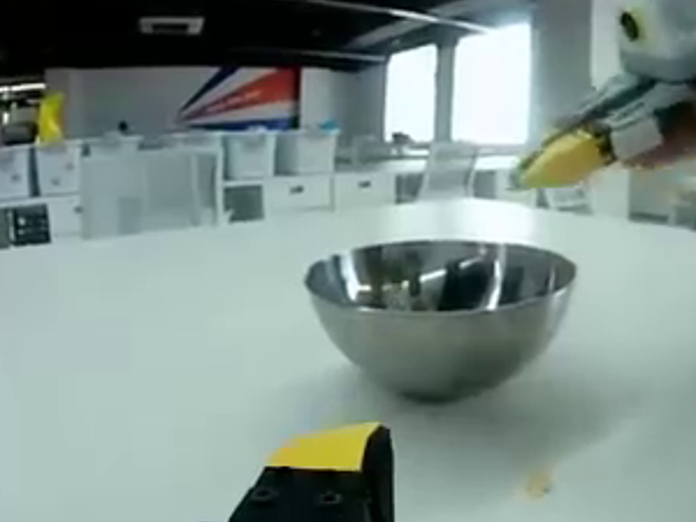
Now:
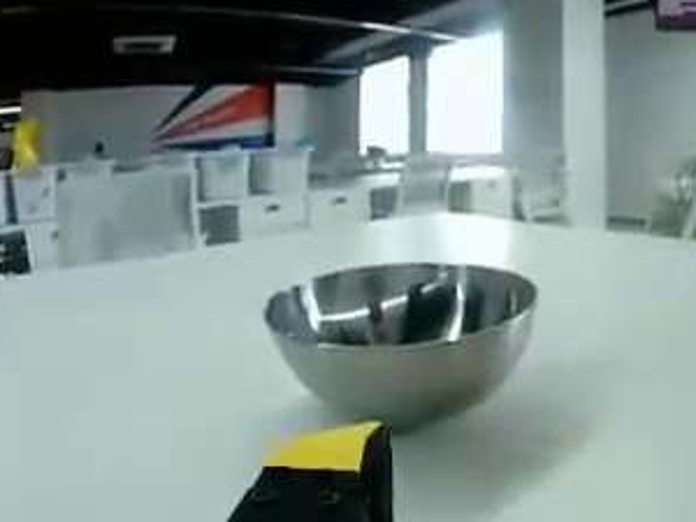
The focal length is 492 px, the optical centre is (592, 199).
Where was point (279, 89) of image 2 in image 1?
[305, 73]
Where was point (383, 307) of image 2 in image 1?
[422, 280]
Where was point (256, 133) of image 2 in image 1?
[281, 116]
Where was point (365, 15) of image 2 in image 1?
[394, 2]
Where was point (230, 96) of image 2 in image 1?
[256, 78]
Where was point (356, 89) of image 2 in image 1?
[382, 75]
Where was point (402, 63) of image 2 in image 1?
[429, 52]
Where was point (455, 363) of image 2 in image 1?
[496, 331]
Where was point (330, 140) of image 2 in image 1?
[355, 125]
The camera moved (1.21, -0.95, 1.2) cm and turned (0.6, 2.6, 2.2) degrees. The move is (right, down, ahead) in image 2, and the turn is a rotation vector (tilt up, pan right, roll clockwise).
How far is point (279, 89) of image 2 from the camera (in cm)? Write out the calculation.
In image 1: (305, 73)
Lens distortion: too large to triangulate
Depth by eye ≈ 568.8 cm
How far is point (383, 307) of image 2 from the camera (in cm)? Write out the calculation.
In image 1: (422, 280)
Lens distortion: too large to triangulate
Depth by eye ≈ 36.2 cm
